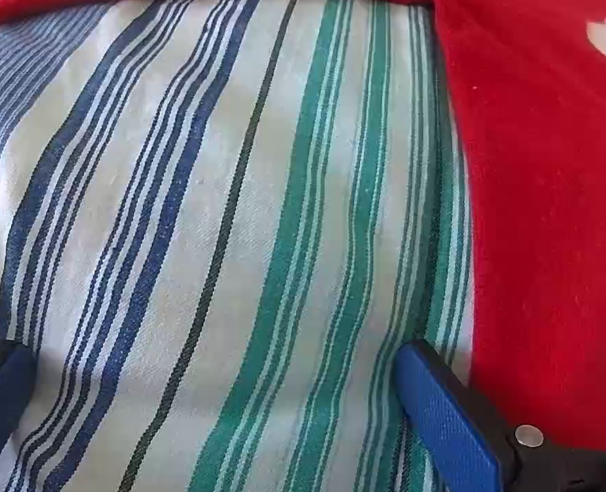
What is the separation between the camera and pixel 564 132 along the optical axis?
0.431 feet

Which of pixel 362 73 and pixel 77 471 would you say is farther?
pixel 362 73

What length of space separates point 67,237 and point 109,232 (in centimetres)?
1.2

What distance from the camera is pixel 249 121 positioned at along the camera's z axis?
12.5 centimetres

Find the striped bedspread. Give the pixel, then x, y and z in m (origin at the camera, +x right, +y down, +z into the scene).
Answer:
(163,206), at (-0.036, -0.010, 0.108)

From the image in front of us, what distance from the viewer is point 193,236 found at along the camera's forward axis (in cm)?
10.5

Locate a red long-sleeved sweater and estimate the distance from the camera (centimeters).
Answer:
(578,206), 11.8 centimeters

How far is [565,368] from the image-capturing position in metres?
0.095

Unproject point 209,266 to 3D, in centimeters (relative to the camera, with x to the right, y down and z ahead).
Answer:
(-2.3, 0.5, 10.2)

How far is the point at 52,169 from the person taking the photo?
0.358ft

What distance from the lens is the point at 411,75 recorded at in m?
0.145

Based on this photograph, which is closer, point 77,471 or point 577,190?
point 77,471

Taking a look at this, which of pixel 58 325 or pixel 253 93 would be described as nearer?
pixel 58 325

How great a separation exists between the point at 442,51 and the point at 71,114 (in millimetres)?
144

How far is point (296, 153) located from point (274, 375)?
0.062 meters

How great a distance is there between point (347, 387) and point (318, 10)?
145 millimetres

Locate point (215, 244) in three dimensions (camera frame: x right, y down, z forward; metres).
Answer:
(-0.021, 0.000, 0.105)

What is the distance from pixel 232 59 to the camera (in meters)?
0.138

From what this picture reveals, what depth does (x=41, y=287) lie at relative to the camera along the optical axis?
9.3 cm
